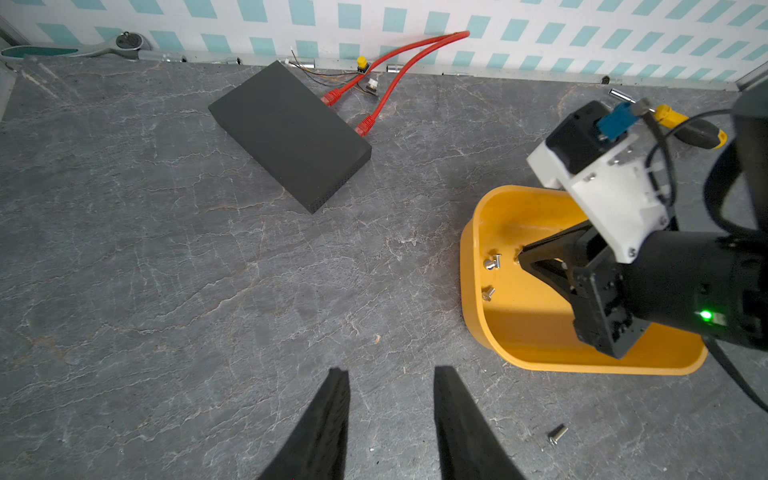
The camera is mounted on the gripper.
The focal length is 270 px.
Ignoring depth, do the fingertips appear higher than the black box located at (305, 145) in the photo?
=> no
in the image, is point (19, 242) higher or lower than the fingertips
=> higher
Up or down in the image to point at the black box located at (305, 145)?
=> up
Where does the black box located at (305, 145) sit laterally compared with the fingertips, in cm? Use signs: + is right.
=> -9.1
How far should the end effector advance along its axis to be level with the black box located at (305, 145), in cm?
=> 24.6
